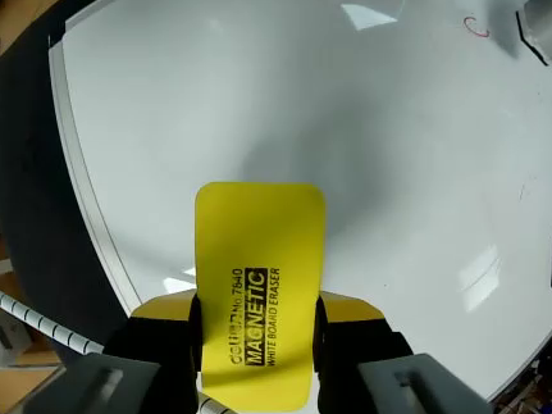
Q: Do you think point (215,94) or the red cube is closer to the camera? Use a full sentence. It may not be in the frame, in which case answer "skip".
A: skip
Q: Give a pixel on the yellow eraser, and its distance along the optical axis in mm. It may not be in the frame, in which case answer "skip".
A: (260,250), 92mm
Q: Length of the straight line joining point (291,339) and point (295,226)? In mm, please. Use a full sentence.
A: Point (295,226) lies at a distance from point (291,339) of about 42mm.
